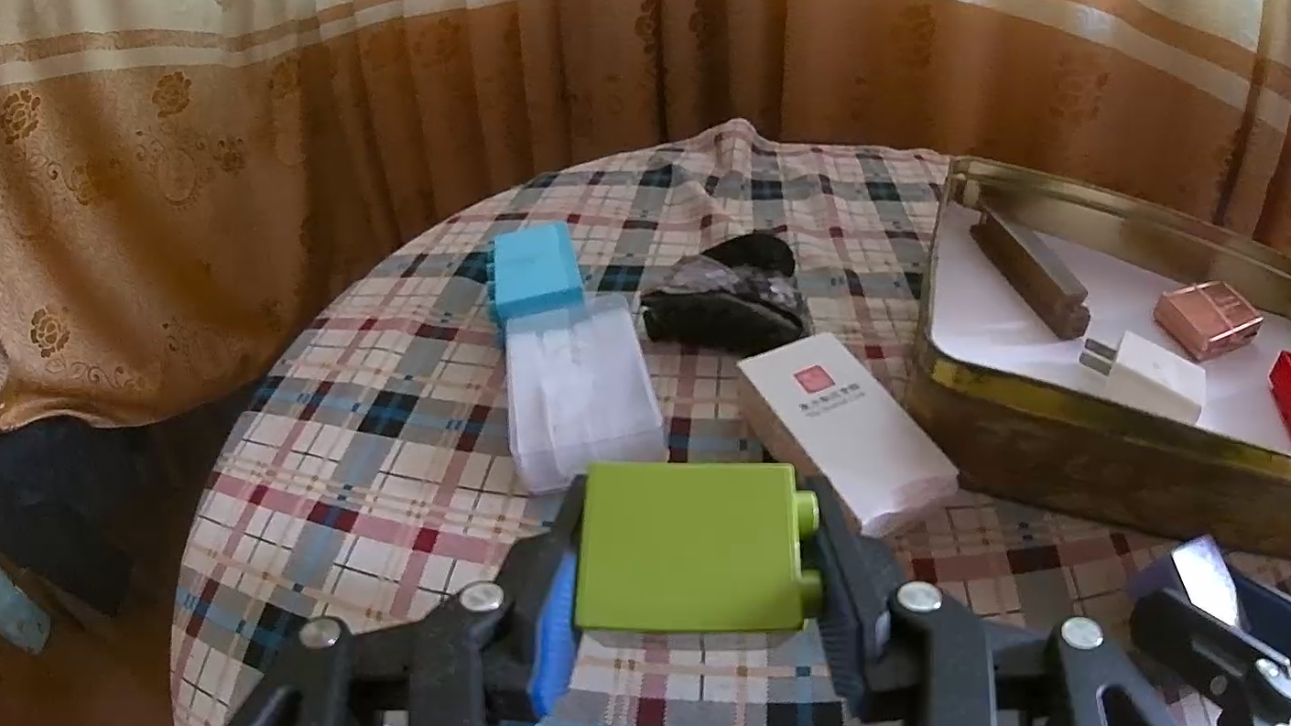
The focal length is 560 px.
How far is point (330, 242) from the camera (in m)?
1.025
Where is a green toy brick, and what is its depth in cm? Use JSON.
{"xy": [688, 547], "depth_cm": 9.2}
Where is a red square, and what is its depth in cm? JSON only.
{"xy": [816, 378], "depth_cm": 19.2}
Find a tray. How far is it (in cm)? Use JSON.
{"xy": [1127, 446], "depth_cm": 13.9}
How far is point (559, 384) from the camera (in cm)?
19.5
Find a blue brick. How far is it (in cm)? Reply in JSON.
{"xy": [535, 272], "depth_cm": 23.9}
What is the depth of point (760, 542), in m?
0.092
